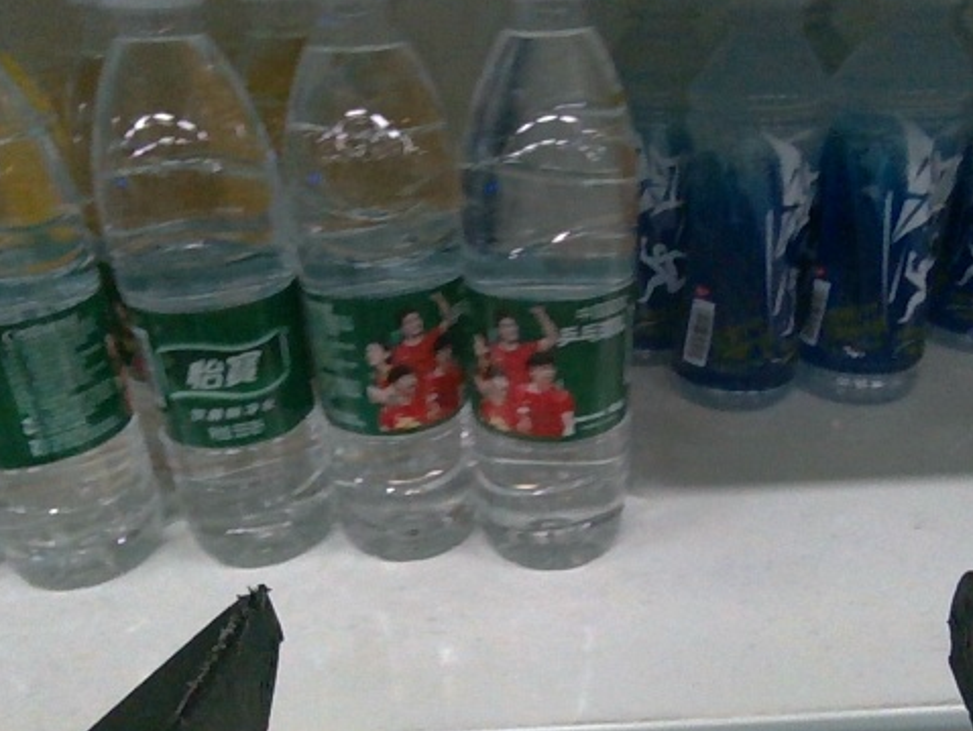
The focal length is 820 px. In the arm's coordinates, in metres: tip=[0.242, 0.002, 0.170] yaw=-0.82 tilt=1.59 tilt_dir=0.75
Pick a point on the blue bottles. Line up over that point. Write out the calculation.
Blue bottles: pixel (864, 222)
Spot straight below the gripper: below the picture
Offset right in the picture ≈ 0.161 m
Offset up in the picture ≈ 0.338 m
Picture right, in the arm's axes = (cos(yaw), sin(yaw)) = (cos(-0.82), sin(-0.82)) = (0.682, -0.731)
Picture up, in the arm's axes = (-sin(yaw), cos(yaw)) = (0.731, 0.682)
Move = offset right × picture right + offset up × picture up = 0.161 × (0.682, -0.731) + 0.338 × (0.731, 0.682) = (0.357, 0.113) m
New position = tip + move = (0.242, 0.002) + (0.357, 0.113) = (0.599, 0.115) m
Distance to move = √(0.357² + 0.113²) = 0.374 m
Lined up before moving (within 0.02 m)? 0.374 ≥ 0.02, so no
